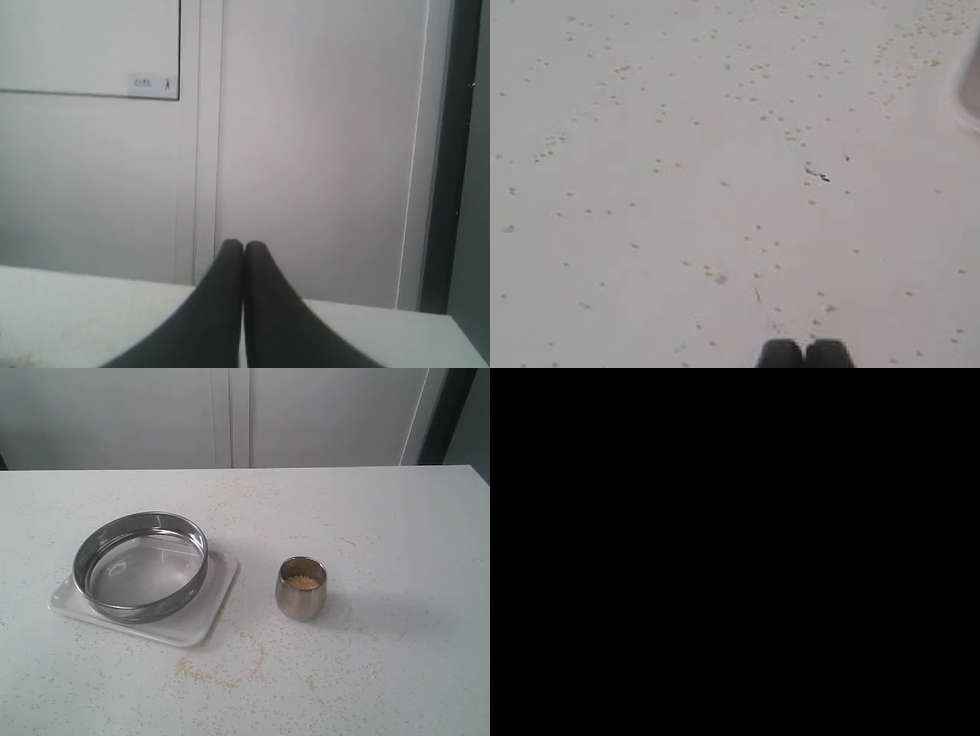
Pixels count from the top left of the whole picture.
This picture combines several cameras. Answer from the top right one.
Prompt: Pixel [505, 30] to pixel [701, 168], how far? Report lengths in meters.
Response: About 0.181 m.

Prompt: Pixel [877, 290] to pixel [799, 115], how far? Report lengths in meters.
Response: About 0.111 m.

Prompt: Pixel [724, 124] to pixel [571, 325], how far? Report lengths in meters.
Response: About 0.125 m.

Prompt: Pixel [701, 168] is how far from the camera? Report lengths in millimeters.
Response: About 338 mm.

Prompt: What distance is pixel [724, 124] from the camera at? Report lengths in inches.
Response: About 14.1 in.

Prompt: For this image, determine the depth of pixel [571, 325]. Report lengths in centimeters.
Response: About 28.7 cm.

